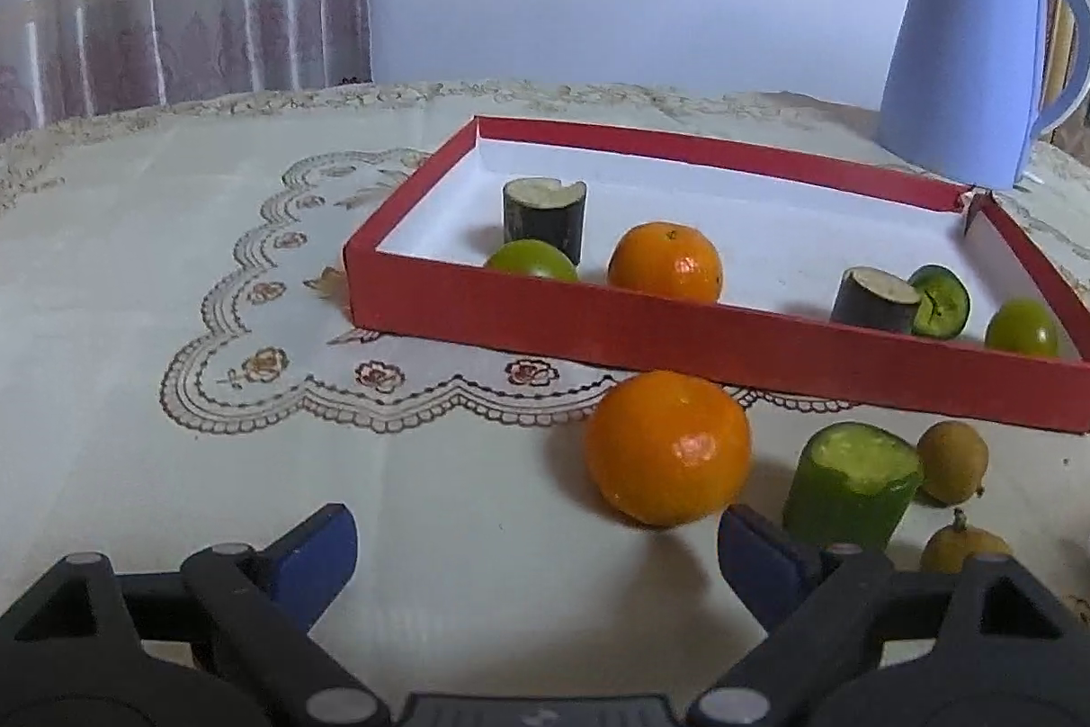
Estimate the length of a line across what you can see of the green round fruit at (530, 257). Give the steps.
Real size ≈ 2.8 cm
Opposite edges: (495, 252), (571, 263)
Size in the image = sqrt((571 - 495)^2 + (263 - 252)^2) = 77 px
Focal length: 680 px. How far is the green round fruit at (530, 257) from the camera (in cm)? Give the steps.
Depth = focal length * real size / size in the image = 680 * 2.8 / 77 = 24.7 cm
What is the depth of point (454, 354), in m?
0.239
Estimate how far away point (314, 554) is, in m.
0.120
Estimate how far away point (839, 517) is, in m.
0.156
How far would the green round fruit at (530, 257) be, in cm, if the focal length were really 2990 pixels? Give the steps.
Depth = focal length * real size / size in the image = 2990 * 2.8 / 77 = 108.7 cm
